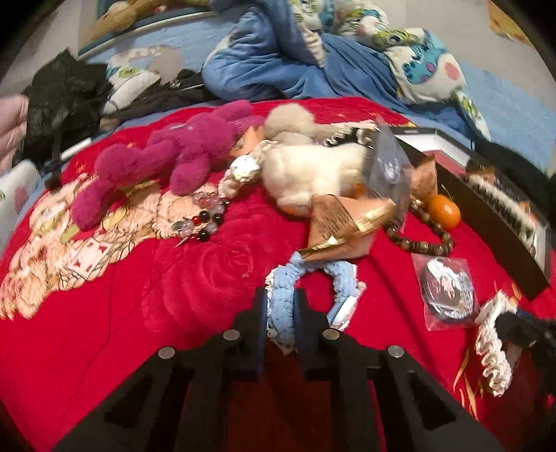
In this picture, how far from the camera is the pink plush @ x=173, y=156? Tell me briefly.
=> That's 0.188 meters.
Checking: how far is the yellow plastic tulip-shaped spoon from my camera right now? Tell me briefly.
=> This image doesn't seem to have a yellow plastic tulip-shaped spoon in it.
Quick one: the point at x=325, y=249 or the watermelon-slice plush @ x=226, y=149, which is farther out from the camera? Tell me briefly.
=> I can't spot any watermelon-slice plush.
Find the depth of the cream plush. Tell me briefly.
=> It's roughly 0.151 meters from the lens.
